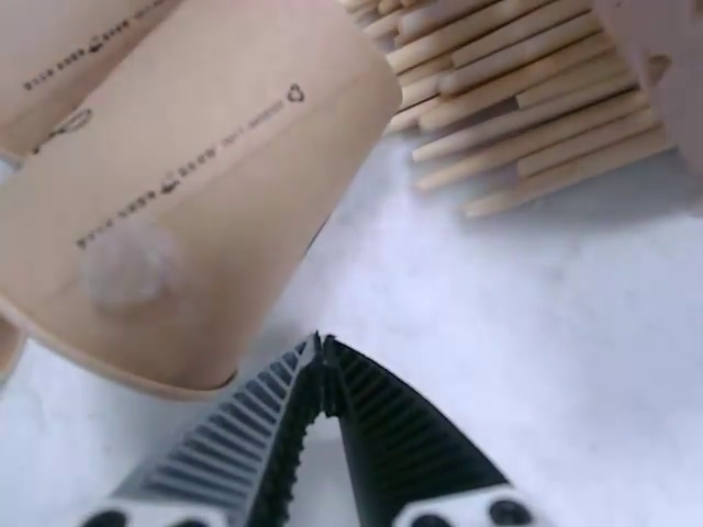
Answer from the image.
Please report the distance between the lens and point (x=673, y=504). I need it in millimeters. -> 118 millimeters.
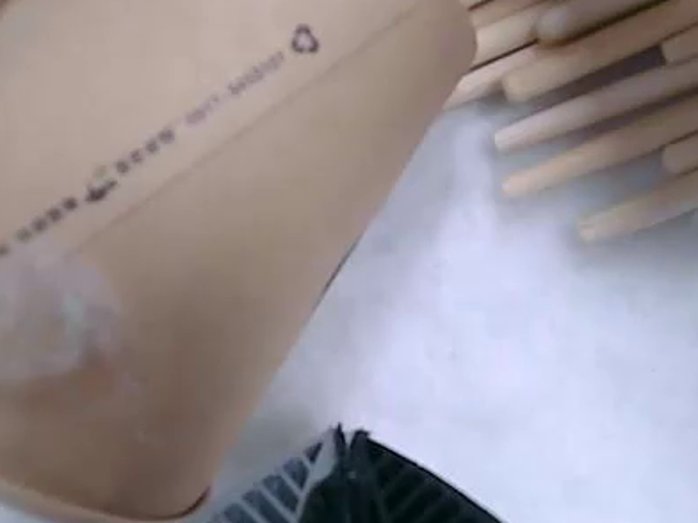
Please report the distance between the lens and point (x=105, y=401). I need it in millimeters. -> 106 millimeters.
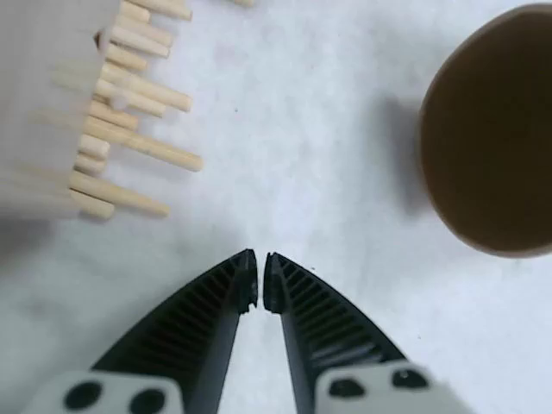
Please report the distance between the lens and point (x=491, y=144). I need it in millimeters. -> 142 millimeters.
